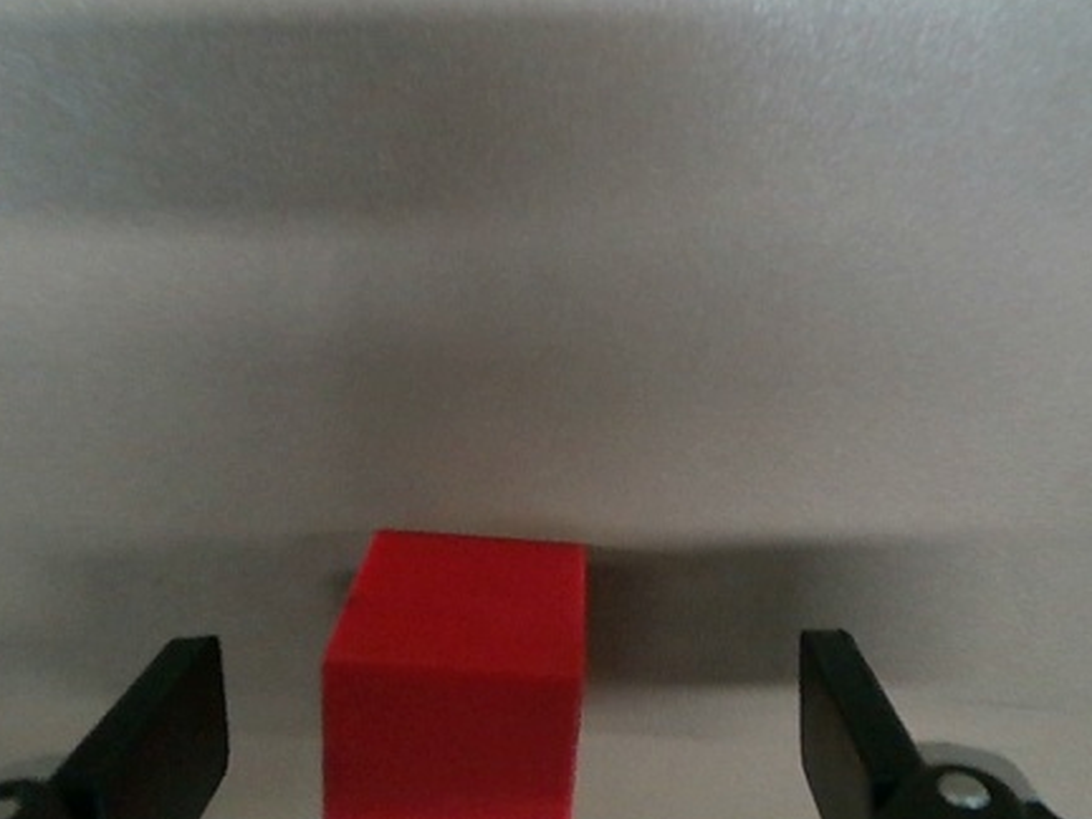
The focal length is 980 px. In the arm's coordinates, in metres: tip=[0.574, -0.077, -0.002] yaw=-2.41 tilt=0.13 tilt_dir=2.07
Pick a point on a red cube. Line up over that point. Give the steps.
Red cube: pixel (456, 650)
Going straight down, the gripper lands at: (513, 650)
Offset right in the image ≈ -0.006 m
Offset up in the image ≈ 0.016 m
Image right, in the arm's axes = (cos(yaw), sin(yaw)) = (cos(-2.41), sin(-2.41)) = (-0.744, -0.668)
Image up, in the arm's axes = (-sin(yaw), cos(yaw)) = (0.668, -0.744)
Move = offset right · image right + offset up · image up = -0.006 · (-0.744, -0.668) + 0.016 · (0.668, -0.744) = (0.015, -0.008) m
Target = tip + move = (0.574, -0.077) + (0.015, -0.008) = (0.589, -0.085) m
Length of the move = √(0.015² + (-0.008)²) = 0.017 m
Already lined up (within 0.02 m)? 0.017 < 0.02, so yes
